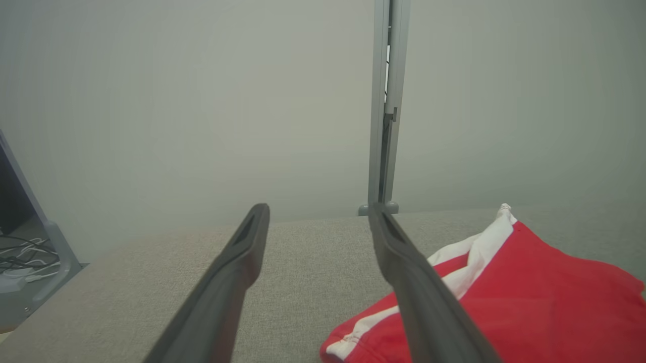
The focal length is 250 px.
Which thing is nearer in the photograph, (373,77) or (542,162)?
(373,77)

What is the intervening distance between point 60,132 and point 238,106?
1.563 ft

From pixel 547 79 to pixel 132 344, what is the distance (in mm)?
909

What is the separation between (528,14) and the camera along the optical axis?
529 mm

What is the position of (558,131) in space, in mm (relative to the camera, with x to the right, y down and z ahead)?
(624, -156, 638)

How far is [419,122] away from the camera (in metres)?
0.631

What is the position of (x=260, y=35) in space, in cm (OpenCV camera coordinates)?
(-13.9, -33.7, 53.5)

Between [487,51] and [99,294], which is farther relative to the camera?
[487,51]

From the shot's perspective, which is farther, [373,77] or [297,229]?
[373,77]

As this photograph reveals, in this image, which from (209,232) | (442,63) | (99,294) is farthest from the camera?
(442,63)

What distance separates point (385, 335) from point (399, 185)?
0.580m

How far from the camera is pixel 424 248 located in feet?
1.053

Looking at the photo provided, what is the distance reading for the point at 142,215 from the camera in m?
0.710

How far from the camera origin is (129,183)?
0.669 metres

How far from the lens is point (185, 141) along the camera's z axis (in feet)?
2.050

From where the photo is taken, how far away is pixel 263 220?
0.091 metres

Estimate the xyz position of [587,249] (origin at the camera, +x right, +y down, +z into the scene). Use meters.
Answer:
(0.335, 0.076, 0.300)

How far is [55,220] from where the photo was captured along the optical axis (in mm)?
715

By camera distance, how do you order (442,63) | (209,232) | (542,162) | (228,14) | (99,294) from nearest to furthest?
(99,294), (209,232), (228,14), (442,63), (542,162)

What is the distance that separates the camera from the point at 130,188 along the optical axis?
674mm

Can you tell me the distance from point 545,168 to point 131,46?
43.07 inches

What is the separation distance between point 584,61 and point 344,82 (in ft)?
1.922

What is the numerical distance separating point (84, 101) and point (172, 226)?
0.380m
